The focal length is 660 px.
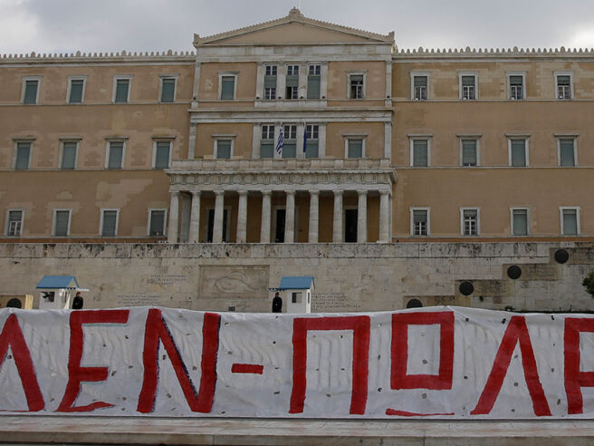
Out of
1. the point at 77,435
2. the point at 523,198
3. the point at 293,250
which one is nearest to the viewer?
the point at 77,435

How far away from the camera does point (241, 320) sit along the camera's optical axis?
8209 millimetres

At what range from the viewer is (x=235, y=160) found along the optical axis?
3387 centimetres

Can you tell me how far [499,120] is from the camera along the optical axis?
3597cm

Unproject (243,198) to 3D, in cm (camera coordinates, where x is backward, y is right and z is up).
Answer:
(-3375, -271, 126)

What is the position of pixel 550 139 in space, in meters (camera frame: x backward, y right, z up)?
(-35.35, 13.91, 4.60)

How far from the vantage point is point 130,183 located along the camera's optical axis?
37.3 m

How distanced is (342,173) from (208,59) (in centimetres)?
1107

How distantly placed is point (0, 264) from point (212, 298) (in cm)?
777

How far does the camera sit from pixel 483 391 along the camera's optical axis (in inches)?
295

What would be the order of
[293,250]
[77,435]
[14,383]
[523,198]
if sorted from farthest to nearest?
[523,198] > [293,250] > [14,383] > [77,435]

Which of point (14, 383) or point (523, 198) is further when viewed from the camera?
point (523, 198)

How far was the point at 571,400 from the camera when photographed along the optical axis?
7.36 m

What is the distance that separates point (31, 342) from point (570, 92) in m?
34.2

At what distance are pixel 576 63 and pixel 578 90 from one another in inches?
61.1

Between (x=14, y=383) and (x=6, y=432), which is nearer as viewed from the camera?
(x=6, y=432)

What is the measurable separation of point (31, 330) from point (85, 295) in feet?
49.7

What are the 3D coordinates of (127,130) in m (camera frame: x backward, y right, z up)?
(-38.26, -9.60, 5.21)

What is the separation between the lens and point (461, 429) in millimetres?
6734

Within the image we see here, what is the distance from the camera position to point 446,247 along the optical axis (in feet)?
74.1

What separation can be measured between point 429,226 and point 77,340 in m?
28.3

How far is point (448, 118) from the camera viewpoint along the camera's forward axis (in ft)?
119

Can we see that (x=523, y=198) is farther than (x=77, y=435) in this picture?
Yes
